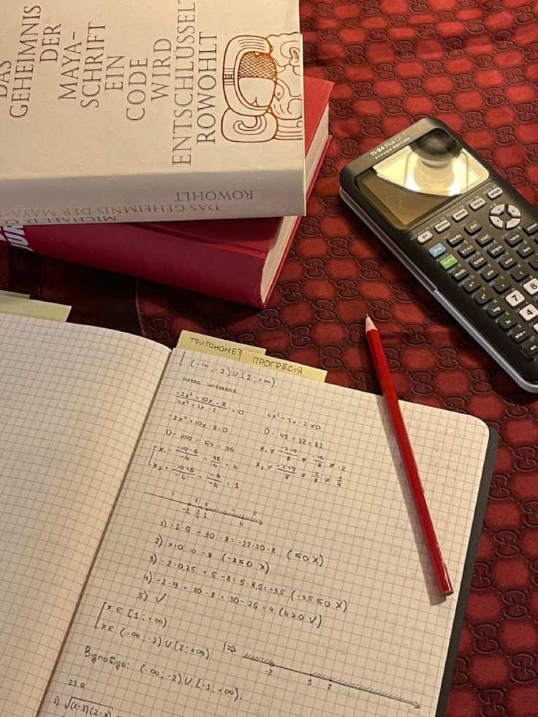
1. distance the red pencil @ (408, 458) and the black notebook cover @ (468, 571)
Options: 45 mm | 107 mm | 69 mm | 29 mm
69 mm
2. is the calculator screen behind the black notebook cover @ (468, 571) depth-wise
Options: No | Yes
Yes
3. Work out how far the sticky note @ (216, 346) is from the camera's viewpoint.
Options: 972 mm | 1372 mm | 1934 mm | 689 mm
689 mm
